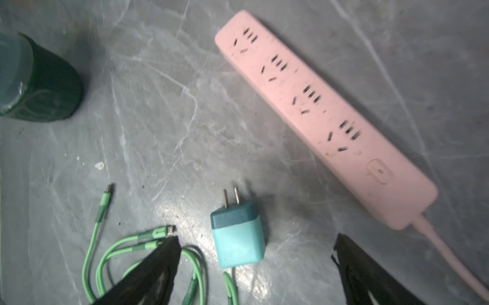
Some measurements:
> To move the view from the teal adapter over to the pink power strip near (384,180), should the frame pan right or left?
right
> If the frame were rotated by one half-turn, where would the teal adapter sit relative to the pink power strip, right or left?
right
